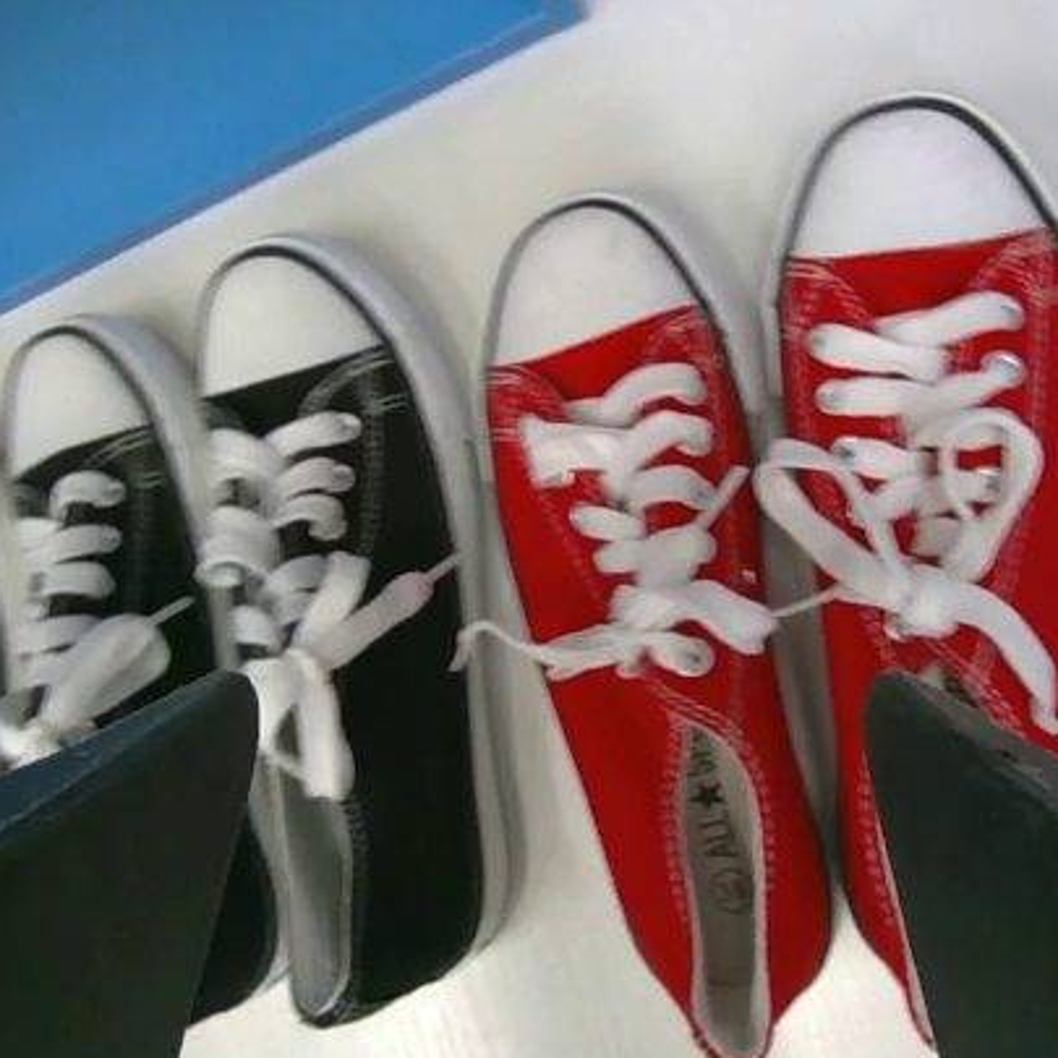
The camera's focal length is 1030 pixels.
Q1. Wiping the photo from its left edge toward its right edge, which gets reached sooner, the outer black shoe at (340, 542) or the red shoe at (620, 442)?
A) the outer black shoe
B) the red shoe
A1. A

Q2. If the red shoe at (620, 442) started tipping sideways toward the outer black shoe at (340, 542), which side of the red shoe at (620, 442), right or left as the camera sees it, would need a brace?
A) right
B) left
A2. B

